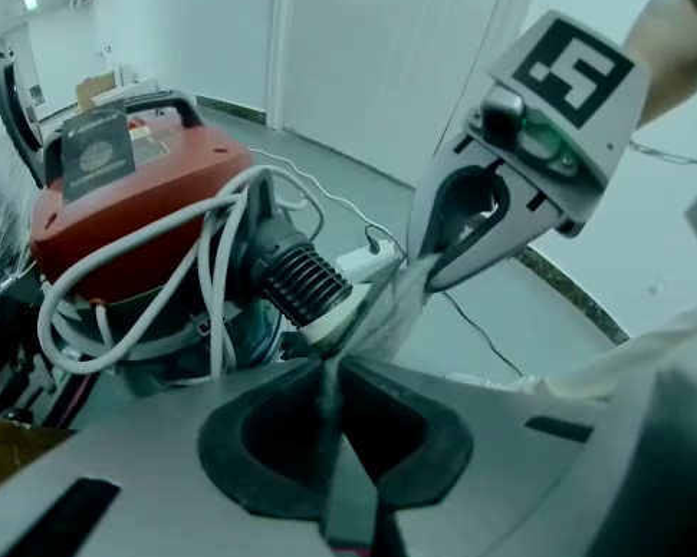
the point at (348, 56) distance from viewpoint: 68 centimeters
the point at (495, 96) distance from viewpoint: 8 centimeters
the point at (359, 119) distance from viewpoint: 89 centimeters
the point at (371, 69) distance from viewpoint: 69 centimeters
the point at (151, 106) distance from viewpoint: 10 centimeters
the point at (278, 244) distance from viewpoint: 14 centimeters
